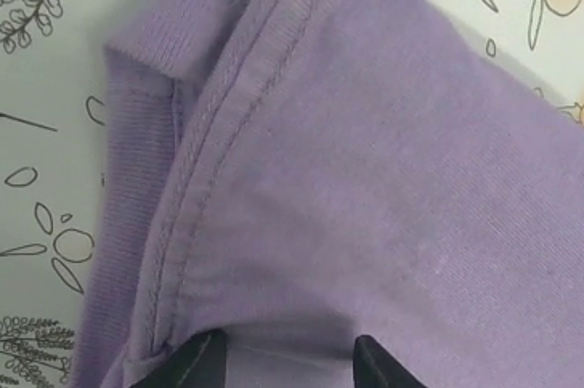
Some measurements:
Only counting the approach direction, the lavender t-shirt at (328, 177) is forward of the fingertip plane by 2 cm.
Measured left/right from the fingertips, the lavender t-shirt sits 1 cm right.
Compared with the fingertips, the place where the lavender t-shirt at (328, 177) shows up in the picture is higher.
